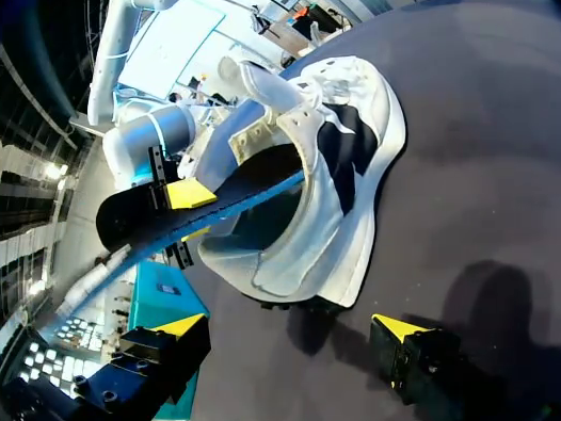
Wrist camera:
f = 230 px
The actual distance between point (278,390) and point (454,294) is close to 0.201 meters.
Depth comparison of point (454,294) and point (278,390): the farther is point (278,390).
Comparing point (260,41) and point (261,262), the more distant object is point (260,41).
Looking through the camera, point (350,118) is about 0.171 meters away.
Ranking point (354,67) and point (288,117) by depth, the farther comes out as point (354,67).
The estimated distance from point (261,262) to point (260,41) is 4.157 meters.
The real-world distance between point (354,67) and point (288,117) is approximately 0.127 meters.
